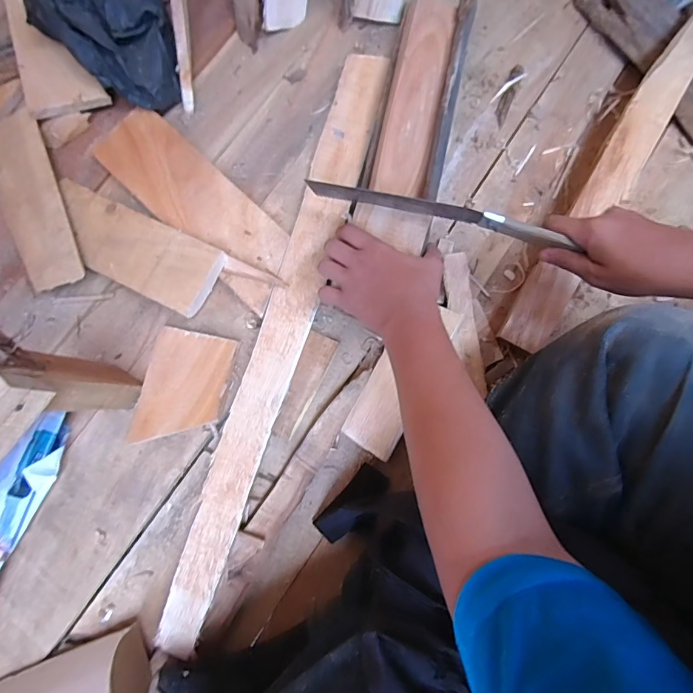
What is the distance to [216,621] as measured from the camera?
0.419 m

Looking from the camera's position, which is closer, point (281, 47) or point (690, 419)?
point (690, 419)

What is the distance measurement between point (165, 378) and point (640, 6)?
73.6 cm

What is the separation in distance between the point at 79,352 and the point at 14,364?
0.206 meters

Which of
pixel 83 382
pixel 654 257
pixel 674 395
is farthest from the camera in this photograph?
pixel 83 382

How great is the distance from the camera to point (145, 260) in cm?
48.6

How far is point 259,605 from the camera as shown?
0.437 metres

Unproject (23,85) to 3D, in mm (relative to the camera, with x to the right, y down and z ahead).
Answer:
(-396, -321, 517)

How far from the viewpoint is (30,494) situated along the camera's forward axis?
17.16 inches

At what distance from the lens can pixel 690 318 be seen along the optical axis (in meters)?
0.295

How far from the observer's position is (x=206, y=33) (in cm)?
56.9

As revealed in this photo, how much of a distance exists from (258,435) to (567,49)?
0.634 meters

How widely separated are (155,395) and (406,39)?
1.645ft

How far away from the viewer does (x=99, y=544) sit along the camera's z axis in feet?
1.486

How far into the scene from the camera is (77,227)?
50.2 centimetres

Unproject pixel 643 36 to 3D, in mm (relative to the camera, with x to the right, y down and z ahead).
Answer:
(374, -391, 530)

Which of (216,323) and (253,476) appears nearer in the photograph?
(253,476)

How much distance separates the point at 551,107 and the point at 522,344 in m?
0.327

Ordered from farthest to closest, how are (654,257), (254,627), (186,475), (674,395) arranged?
1. (186,475)
2. (254,627)
3. (654,257)
4. (674,395)

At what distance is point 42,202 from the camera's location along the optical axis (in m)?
0.502

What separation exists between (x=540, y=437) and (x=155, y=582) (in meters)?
0.417

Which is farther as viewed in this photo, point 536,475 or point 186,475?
point 186,475

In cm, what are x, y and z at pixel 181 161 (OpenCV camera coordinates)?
(-20.4, -22.9, 52.1)
